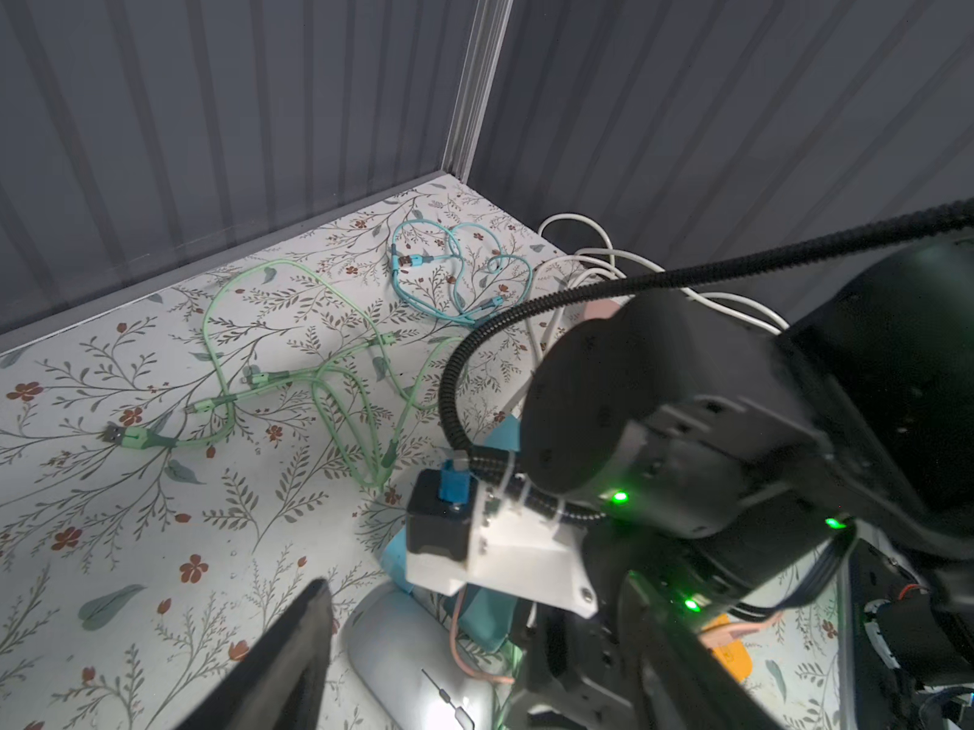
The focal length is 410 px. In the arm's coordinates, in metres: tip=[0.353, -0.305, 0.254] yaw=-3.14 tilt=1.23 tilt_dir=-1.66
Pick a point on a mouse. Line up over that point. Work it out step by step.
Mouse: pixel (414, 658)
Where the gripper would land: (382, 706)
Offset right in the image ≈ 0.016 m
Offset up in the image ≈ 0.022 m
Image right, in the arm's axes = (cos(yaw), sin(yaw)) = (cos(-3.14), sin(-3.14)) = (-1.000, -0.002)
Image up, in the arm's axes = (-sin(yaw), cos(yaw)) = (0.002, -1.000)
Move = offset right × image right + offset up × image up = 0.016 × (-1.000, -0.002) + 0.022 × (0.002, -1.000) = (-0.016, -0.022) m
Target = tip + move = (0.353, -0.305) + (-0.016, -0.022) = (0.337, -0.327) m
Length of the move = √((-0.016)² + (-0.022)²) = 0.027 m
Lined up to begin with (within 0.02 m)? 0.027 ≥ 0.02, so no
